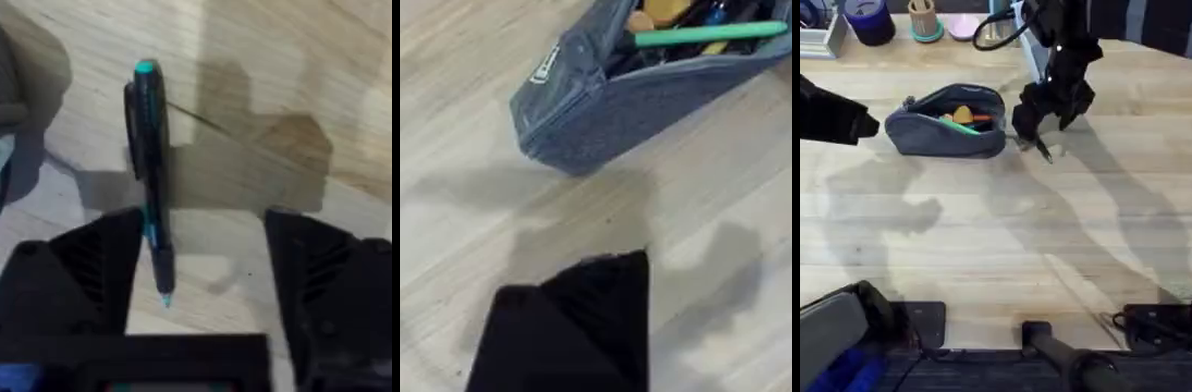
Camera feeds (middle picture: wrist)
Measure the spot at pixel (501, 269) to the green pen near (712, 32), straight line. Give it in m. 0.231 m
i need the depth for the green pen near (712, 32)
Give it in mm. 389 mm
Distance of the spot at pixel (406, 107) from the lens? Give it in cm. 42.1 cm
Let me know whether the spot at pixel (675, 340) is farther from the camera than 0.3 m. yes
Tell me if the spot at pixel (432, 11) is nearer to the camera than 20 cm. no
